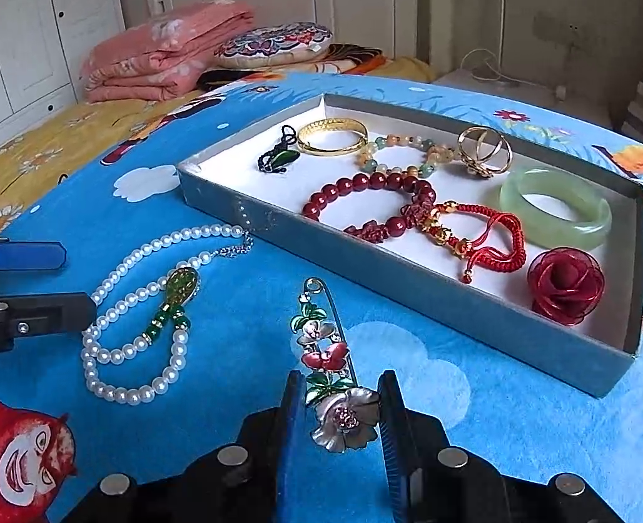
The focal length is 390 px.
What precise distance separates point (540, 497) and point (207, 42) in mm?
1524

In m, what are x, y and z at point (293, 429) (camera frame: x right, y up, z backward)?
(-0.008, -0.043, -0.092)

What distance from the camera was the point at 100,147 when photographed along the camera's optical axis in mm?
939

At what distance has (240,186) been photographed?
283 millimetres

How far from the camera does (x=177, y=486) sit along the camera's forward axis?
2.55 inches

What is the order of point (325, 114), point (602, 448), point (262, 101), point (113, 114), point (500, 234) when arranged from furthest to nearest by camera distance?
1. point (113, 114)
2. point (262, 101)
3. point (325, 114)
4. point (500, 234)
5. point (602, 448)

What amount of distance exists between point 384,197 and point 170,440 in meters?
0.193

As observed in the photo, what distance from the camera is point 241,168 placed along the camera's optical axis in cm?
29.7

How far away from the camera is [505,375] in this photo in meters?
0.147

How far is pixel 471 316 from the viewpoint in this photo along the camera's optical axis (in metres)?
0.154

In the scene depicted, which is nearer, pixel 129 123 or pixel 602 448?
pixel 602 448

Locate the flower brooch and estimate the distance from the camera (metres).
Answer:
[331, 371], 0.120 metres

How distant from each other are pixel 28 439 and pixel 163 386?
0.089 metres

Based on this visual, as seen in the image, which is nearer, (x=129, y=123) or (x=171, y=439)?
(x=171, y=439)

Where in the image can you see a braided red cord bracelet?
[488, 244]

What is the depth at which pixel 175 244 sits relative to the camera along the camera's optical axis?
0.241 m

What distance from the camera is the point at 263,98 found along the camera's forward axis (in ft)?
1.513

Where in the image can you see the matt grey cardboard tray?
(463, 307)

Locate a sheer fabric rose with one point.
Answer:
[564,276]

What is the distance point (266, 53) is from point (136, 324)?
1.002 m

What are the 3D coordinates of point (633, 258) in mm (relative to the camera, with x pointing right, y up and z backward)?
(179, 5, -169)

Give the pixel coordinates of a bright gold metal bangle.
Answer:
(333, 135)
